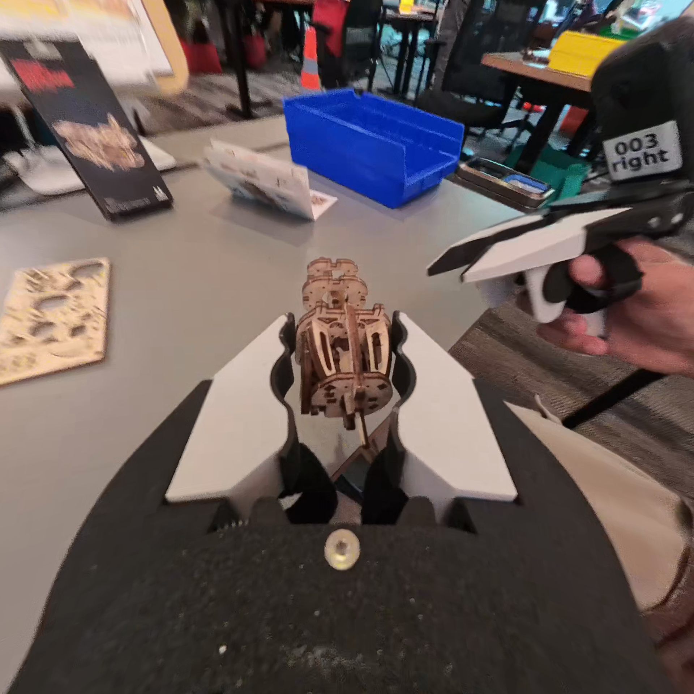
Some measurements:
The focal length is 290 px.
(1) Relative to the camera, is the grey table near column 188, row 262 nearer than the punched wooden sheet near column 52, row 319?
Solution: No.
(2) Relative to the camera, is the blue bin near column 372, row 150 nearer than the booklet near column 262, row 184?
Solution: No.
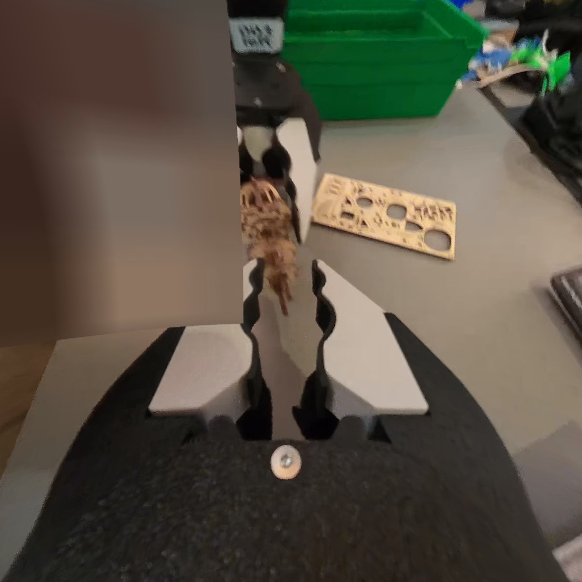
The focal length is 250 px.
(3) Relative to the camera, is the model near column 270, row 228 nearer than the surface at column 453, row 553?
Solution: No.
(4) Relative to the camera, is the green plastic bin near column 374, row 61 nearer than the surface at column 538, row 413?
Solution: No.
